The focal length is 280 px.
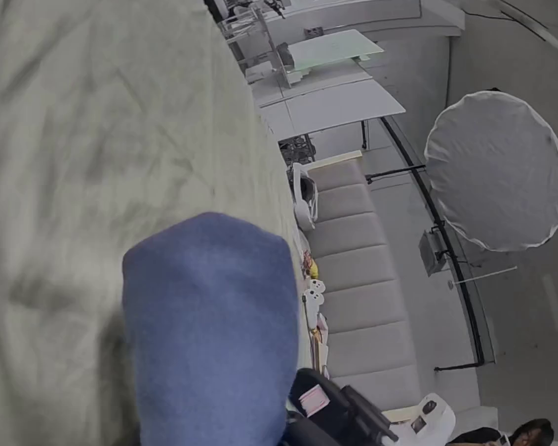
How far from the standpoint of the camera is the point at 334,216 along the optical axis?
4.018ft

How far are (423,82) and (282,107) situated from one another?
5259mm

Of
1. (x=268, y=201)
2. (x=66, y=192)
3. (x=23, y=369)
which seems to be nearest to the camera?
(x=23, y=369)

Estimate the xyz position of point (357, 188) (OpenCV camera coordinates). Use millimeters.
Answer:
(358, -166, 1270)

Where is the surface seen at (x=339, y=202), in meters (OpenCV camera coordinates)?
(0.270, -0.098, 1.253)

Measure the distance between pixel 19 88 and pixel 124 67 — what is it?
0.110 metres

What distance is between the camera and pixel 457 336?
5.274 m

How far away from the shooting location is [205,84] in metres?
0.389

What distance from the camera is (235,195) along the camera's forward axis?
1.249 feet

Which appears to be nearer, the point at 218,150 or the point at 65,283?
the point at 65,283

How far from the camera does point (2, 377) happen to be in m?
0.048

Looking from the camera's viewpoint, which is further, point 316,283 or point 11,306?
point 316,283

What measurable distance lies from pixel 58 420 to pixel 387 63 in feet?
24.530

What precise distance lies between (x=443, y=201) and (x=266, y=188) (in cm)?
127.0

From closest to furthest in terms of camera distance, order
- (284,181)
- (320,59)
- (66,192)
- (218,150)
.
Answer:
1. (66,192)
2. (218,150)
3. (284,181)
4. (320,59)

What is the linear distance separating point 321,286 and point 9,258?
1018 mm

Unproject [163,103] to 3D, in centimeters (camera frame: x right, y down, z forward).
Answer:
(-9.9, -11.4, 23.1)

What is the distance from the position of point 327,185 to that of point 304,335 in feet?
2.605

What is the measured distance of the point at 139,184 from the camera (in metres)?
0.165

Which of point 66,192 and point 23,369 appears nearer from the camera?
point 23,369

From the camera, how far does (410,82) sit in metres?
6.301

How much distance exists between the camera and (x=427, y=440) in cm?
15.7

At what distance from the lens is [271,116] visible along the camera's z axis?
10.921ft
